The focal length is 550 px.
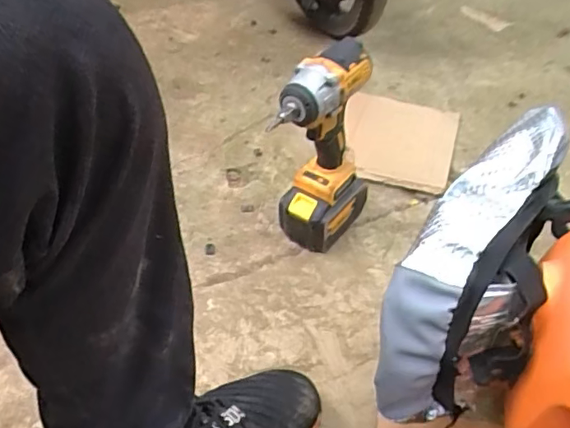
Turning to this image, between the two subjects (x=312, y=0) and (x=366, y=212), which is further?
(x=312, y=0)

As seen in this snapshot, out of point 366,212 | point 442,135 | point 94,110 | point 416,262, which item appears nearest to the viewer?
point 94,110

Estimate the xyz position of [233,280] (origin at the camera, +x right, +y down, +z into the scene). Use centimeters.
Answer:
(-6.8, 8.7, 72.1)

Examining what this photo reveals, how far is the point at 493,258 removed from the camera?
426mm

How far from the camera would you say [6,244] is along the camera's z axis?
22.0 centimetres

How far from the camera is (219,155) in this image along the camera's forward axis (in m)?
0.892

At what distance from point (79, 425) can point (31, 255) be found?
0.574 feet

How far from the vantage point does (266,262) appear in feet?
2.433

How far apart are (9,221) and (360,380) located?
19.27 inches

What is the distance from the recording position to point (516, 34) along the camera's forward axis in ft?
3.883

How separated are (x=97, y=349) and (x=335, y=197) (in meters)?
0.448

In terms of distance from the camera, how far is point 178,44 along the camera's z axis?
1.177 m

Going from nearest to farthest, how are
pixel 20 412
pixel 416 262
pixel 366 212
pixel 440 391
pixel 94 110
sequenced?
pixel 94 110
pixel 416 262
pixel 440 391
pixel 20 412
pixel 366 212

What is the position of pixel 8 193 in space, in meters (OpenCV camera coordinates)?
(-0.105, -0.008, 0.207)

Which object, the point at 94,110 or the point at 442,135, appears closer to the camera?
the point at 94,110

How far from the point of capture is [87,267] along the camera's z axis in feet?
0.894

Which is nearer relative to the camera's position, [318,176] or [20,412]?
[20,412]

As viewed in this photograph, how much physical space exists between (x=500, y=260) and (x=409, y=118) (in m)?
0.567

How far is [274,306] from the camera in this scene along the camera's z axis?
27.31 inches

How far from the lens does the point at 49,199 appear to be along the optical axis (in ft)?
0.722

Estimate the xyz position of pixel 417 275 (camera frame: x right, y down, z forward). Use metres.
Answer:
(0.102, 0.047, 0.421)

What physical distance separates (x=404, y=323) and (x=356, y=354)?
0.786ft

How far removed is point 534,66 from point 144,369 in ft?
3.416
